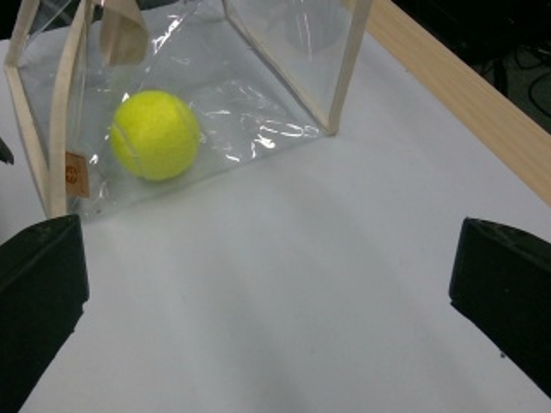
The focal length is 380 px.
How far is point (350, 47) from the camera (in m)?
0.270
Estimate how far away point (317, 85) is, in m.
0.356
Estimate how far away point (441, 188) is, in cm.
31.1
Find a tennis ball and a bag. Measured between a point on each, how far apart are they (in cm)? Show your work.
Tennis ball: at (155, 129), depth ≈ 25.4 cm
Bag: at (252, 57), depth ≈ 39.3 cm
Gap in the image plane ≈ 12.7 cm
Depth gap = 39.3 − 25.4 = 13.9 cm
Straight-line distance = √(gap in the image plane² + depth gap²) = √(12.7² + 13.9²) = 18.8 cm
